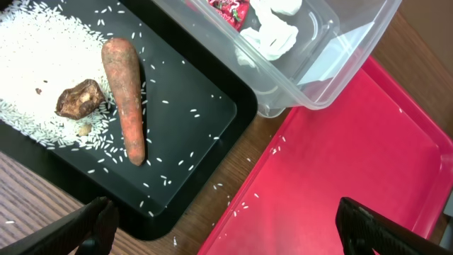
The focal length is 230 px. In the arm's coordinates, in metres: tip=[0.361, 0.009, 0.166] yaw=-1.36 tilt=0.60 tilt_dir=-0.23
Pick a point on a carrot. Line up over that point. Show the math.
Carrot: pixel (120, 59)
Where the gripper would land: (182, 168)
Gap right in the picture ≈ -0.064 m
Gap up in the picture ≈ 0.107 m
Picture right, in the arm's axes = (cos(yaw), sin(yaw)) = (cos(-1.36), sin(-1.36)) = (0.209, -0.978)
Picture up, in the arm's axes = (-sin(yaw), cos(yaw)) = (0.978, 0.209)
Move = gap right · picture right + gap up · picture up = -0.064 · (0.209, -0.978) + 0.107 · (0.978, 0.209) = (0.091, 0.085) m
New position = tip + move = (0.361, 0.009) + (0.091, 0.085) = (0.452, 0.094) m
Distance to move = √(0.091² + 0.085²) = 0.125 m
Already lined up (within 0.02 m)? 0.125 ≥ 0.02, so no
